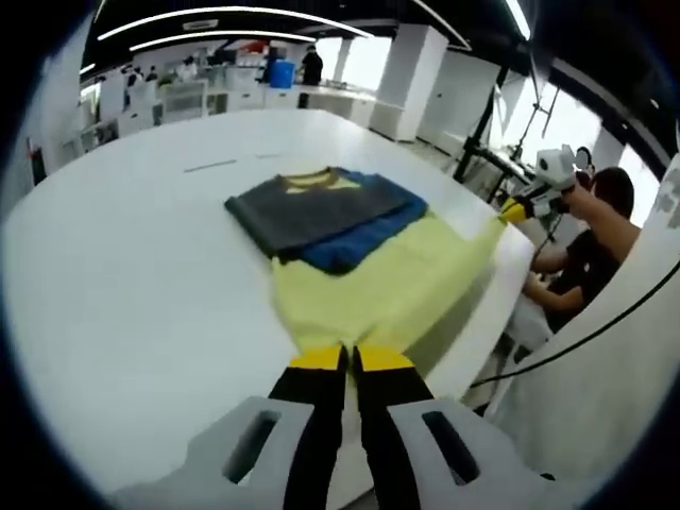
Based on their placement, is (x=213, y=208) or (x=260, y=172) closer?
(x=213, y=208)

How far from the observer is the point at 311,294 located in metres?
0.24

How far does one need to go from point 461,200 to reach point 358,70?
17.951 feet

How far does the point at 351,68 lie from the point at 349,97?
306.1cm

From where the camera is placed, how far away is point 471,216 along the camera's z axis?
0.49 m

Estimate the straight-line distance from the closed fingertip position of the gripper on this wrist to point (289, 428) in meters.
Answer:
0.08

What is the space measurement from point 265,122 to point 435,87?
4.63m

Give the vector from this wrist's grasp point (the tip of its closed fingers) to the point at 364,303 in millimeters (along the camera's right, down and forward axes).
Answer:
(21, 7, 122)

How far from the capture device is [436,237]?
37.6 centimetres

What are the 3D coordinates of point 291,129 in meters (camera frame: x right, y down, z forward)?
(-0.194, -0.416, 0.671)

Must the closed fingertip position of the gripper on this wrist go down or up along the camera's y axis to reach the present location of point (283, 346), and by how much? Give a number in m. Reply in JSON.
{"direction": "down", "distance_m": 0.038}

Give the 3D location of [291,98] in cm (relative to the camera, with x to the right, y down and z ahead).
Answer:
(-62.3, -166.9, 199.2)

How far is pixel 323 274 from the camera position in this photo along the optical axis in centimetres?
26.2

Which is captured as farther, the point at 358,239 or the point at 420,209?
the point at 420,209

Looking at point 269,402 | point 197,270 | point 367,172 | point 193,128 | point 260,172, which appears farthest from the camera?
point 193,128

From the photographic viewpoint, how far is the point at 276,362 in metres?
0.18

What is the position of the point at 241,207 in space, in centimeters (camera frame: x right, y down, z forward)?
(-15.7, -6.4, 30.0)

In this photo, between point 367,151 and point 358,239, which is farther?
point 367,151

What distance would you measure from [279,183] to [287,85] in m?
2.49

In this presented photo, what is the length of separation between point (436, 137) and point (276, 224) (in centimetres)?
488.2

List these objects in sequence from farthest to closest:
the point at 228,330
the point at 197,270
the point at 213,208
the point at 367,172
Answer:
1. the point at 367,172
2. the point at 213,208
3. the point at 197,270
4. the point at 228,330

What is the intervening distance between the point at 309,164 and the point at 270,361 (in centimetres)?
42.4

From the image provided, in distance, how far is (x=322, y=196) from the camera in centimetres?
38.0

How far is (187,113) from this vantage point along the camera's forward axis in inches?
54.29

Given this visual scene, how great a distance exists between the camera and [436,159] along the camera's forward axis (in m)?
3.67

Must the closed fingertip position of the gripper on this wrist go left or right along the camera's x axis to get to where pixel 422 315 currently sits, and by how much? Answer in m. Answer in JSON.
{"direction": "right", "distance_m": 0.059}

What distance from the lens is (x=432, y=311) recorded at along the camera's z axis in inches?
6.61
